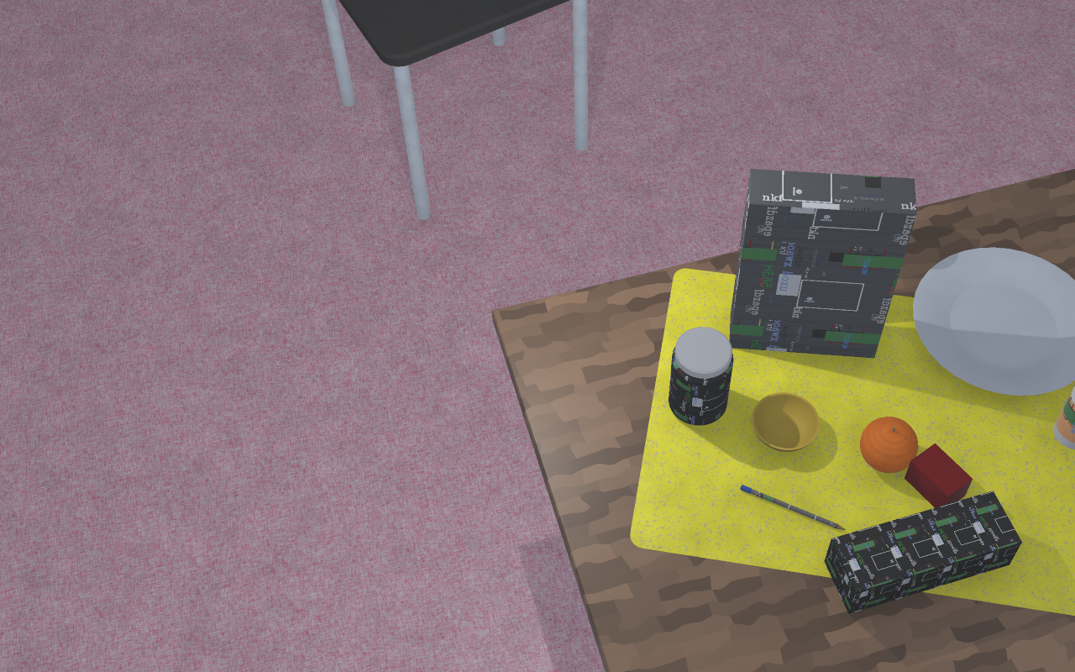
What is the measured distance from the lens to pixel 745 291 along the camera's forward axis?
1.756m

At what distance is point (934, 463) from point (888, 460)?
0.057 meters

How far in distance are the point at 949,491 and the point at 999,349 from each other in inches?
10.50

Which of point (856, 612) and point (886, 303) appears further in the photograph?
point (886, 303)

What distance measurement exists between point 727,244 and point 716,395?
1116 millimetres

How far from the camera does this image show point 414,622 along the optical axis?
92.70 inches

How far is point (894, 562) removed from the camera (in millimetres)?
1604

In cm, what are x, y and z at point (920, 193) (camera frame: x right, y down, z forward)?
(79.6, -29.6, 286.8)

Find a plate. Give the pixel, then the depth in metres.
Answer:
[999,320], 1.869 metres

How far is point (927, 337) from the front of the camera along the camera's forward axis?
6.042 feet

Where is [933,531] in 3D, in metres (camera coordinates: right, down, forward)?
(0.467, 0.230, 1.626)

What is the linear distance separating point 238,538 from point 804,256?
124.3cm

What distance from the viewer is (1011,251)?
1917mm

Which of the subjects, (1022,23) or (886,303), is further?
(1022,23)

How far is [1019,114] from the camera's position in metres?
2.987

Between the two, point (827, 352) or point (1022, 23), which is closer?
point (827, 352)

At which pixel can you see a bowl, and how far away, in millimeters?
[785,422], 1787 millimeters

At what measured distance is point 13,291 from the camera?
2.800m

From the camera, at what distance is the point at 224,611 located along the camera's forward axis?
2.378m
